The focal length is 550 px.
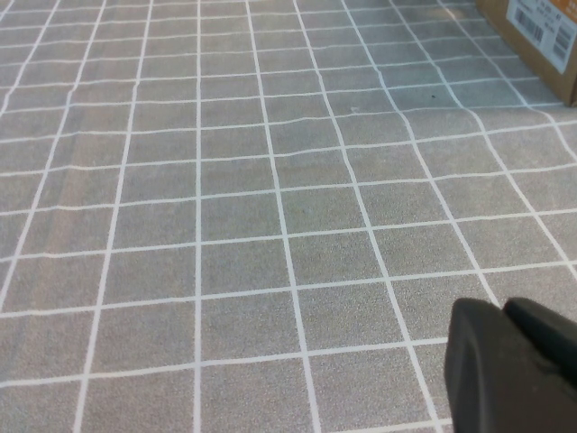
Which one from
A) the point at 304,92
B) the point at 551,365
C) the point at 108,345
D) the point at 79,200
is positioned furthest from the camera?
the point at 304,92

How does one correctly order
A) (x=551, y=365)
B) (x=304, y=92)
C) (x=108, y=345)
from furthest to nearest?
(x=304, y=92), (x=108, y=345), (x=551, y=365)

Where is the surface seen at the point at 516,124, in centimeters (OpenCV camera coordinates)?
(15.8, -7.2, 37.9)

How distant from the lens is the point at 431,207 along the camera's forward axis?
318mm

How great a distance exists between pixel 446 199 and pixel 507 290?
71 millimetres

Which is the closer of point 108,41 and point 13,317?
point 13,317

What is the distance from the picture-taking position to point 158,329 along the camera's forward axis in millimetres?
257

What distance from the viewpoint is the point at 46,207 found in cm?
32.2

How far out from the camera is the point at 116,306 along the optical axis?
0.27 metres

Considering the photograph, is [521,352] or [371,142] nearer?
[521,352]

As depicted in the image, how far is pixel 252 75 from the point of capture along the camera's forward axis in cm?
43.6

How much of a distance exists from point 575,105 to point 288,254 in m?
0.25

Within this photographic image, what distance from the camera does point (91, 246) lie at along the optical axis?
0.30 metres

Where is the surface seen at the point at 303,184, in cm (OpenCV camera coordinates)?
(1.1, -2.7, 33.5)

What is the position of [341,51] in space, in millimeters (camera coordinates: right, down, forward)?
(47, -150, 465)

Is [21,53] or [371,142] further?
[21,53]

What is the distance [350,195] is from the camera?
32.7 cm

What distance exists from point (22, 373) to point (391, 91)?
0.31 m

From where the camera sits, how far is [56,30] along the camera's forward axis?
50.4cm

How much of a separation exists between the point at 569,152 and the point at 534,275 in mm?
119

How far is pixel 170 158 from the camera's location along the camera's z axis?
0.36m

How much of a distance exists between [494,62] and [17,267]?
38.0cm

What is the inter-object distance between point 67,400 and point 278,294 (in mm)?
104
